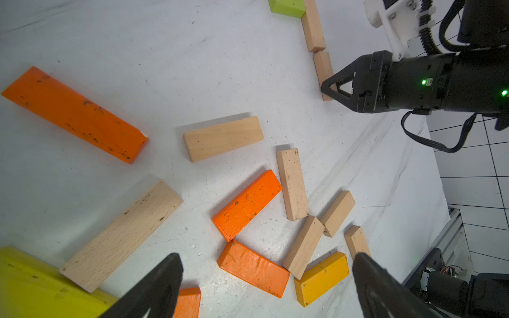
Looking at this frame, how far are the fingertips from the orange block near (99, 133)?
0.163m
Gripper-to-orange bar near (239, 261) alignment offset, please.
0.024m left, then 0.092m down
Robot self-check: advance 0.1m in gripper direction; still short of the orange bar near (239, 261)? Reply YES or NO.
NO
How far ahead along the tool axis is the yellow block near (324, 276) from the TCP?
0.089m
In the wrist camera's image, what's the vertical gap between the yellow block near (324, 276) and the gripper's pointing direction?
0.158m down
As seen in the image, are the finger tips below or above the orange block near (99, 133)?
below
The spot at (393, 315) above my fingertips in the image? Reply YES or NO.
NO
